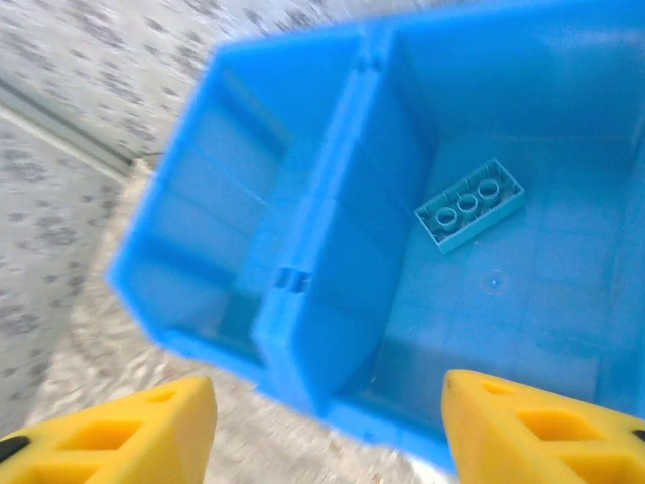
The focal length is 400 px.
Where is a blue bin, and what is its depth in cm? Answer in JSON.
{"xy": [318, 286], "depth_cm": 20.0}
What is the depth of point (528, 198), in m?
0.265
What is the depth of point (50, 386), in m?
0.436
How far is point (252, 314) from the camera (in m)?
0.341
